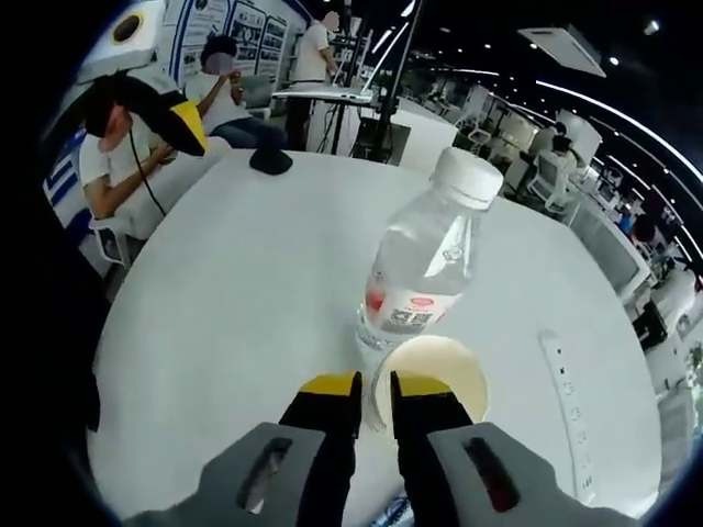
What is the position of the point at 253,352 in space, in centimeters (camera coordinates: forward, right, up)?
(18.4, -10.8, -7.9)

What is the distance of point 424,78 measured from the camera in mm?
3570

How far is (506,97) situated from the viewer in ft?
11.171

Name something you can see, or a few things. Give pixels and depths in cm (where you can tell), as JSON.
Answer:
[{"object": "white power strip", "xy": [566, 406]}, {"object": "cream paper cup", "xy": [439, 368], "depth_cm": 13.1}, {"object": "clear water bottle", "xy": [422, 273]}]

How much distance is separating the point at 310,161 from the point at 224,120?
1454mm

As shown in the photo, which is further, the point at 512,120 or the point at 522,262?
the point at 512,120

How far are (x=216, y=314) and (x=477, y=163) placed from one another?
9.92 inches

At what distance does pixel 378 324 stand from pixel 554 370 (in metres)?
0.294

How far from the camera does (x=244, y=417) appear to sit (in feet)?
0.467

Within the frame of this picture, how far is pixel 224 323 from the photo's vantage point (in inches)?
7.65

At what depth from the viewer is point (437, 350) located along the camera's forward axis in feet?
0.453

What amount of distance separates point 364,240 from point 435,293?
0.205 m

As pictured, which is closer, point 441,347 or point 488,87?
point 441,347

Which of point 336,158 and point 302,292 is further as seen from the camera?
point 336,158

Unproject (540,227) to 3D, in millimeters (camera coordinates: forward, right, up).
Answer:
(569, 525, 122)

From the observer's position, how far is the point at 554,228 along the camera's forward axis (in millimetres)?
618

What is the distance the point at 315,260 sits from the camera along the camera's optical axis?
277mm

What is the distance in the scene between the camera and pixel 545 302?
330 mm
